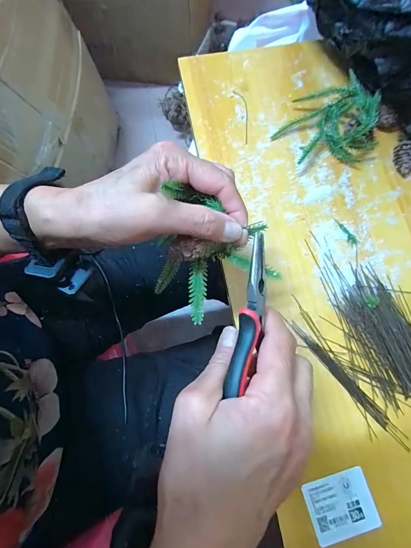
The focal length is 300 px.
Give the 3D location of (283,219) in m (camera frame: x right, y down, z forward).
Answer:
(0.088, -0.063, 0.340)

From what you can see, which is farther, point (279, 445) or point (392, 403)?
point (392, 403)

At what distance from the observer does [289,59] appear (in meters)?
0.392

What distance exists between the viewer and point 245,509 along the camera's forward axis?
0.148 meters

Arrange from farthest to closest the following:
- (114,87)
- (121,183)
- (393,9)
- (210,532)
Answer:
(114,87) > (393,9) > (121,183) > (210,532)

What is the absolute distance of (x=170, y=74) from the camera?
36.60 inches

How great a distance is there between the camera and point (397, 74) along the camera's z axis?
31.6 centimetres

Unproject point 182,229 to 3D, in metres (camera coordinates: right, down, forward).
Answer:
(-0.014, -0.028, 0.186)

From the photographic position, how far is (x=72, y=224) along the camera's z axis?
18.8 cm

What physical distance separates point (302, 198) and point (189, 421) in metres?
0.280

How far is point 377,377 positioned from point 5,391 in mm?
347

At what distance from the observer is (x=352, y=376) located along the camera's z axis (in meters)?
0.307

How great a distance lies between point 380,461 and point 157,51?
1.057 m

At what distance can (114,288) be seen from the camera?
1.350 feet

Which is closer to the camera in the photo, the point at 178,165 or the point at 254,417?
the point at 254,417

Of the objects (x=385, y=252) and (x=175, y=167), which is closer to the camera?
(x=175, y=167)

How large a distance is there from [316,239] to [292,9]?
1.616 feet

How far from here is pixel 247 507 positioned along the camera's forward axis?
14.9 centimetres

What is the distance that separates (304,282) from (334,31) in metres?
0.298

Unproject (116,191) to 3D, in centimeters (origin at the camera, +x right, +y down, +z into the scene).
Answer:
(-5.5, -5.2, 18.2)

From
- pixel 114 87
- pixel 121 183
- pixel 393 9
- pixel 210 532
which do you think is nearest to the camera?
pixel 210 532

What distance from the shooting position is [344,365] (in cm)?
30.9

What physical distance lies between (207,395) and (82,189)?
14.8 centimetres
